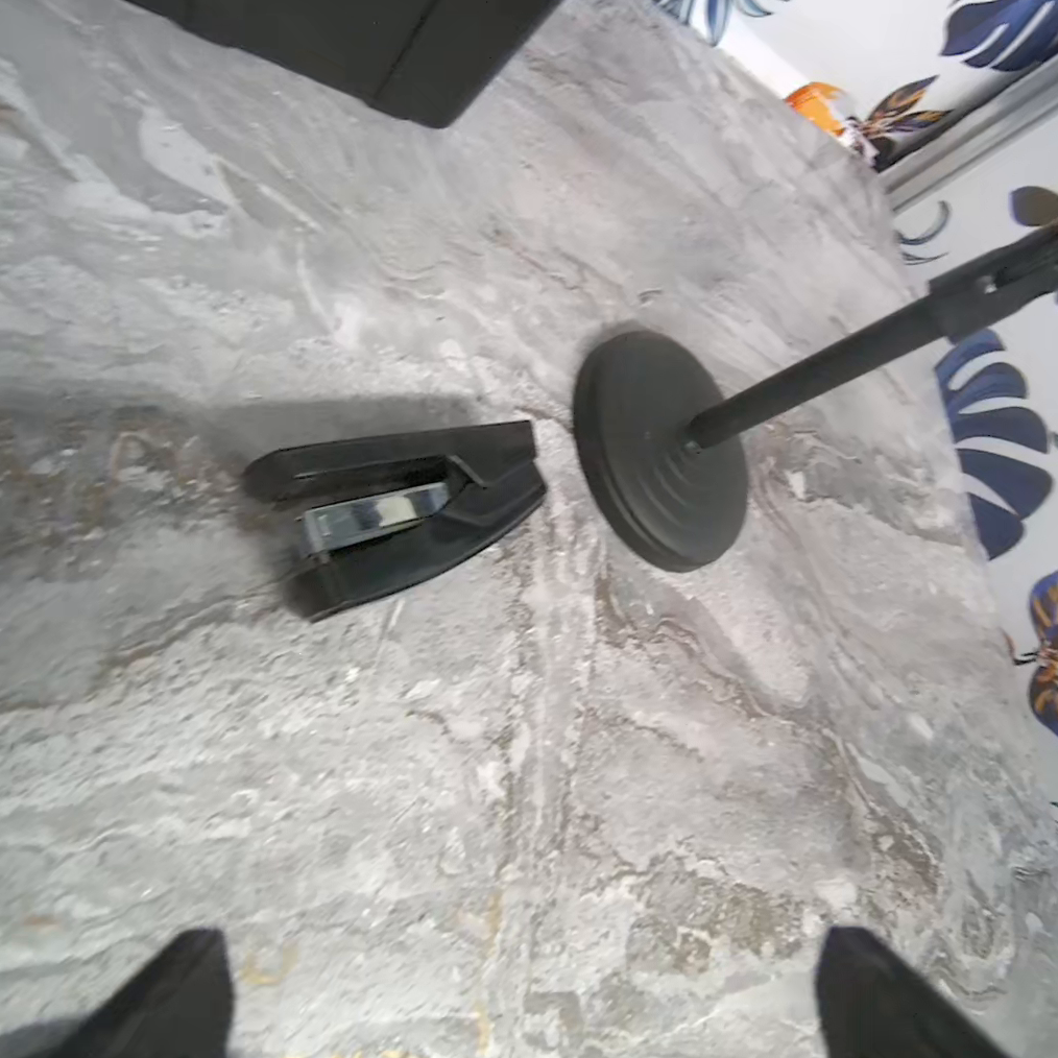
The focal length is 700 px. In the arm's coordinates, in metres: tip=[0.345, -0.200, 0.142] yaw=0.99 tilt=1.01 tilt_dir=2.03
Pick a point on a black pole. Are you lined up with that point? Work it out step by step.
Black pole: pixel (875, 344)
Where the gripper would land if lowered straight down: (231, 909)
Error right in the image ≈ 0.185 m
Error up in the image ≈ 0.191 m
Image right, in the arm's axes = (cos(yaw), sin(yaw)) = (cos(0.99), sin(0.99)) = (0.549, 0.836)
Image up, in the arm's axes = (-sin(yaw), cos(yaw)) = (-0.836, 0.549)
Move = error right × image right + error up × image up = 0.185 × (0.549, 0.836) + 0.191 × (-0.836, 0.549) = (-0.058, 0.260) m
New position = tip + move = (0.345, -0.200) + (-0.058, 0.260) = (0.287, 0.060) m
Length of the move = √((-0.058)² + 0.260²) = 0.266 m
Lined up (within 0.02 m)? 0.266 ≥ 0.02, so no
